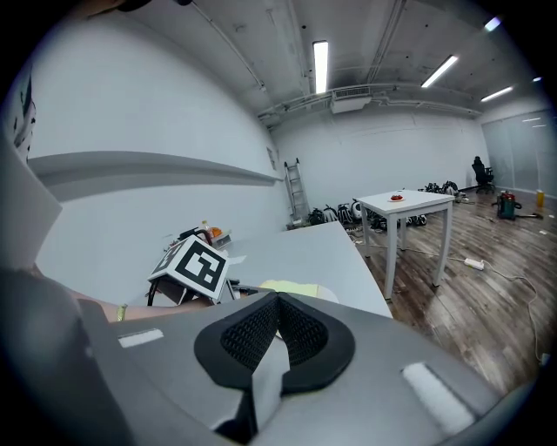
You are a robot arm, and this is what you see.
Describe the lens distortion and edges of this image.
Wide fisheye view with dark corners.
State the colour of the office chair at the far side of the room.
The office chair is black.
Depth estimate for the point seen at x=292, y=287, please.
Approx. 0.33 m.
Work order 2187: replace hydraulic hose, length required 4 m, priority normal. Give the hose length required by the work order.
The work order requires a hose length of 4 m.
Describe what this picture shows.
A wide-angle view from a gripper shows a large room with white walls, tables, a ladder, a black-and-white square marker and assorted equipment on the floor.
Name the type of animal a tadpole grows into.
A tadpole grows into an amphibian such as a frog or toad.
